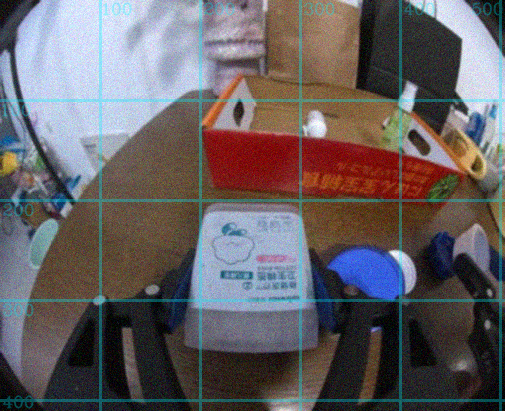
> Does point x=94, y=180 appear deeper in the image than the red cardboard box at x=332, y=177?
yes
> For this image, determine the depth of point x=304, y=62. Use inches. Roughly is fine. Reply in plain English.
Point x=304, y=62 is at a depth of 13 in.
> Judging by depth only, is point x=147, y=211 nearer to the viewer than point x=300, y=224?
no
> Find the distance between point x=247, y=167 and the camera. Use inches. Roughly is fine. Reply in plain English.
The distance between the lens and point x=247, y=167 is 7 in.
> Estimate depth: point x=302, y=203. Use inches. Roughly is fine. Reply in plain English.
In this image, the depth of point x=302, y=203 is roughly 7 in.
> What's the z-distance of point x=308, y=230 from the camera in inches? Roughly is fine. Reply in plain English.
Seen from the camera, point x=308, y=230 lies at a depth of 7 in.
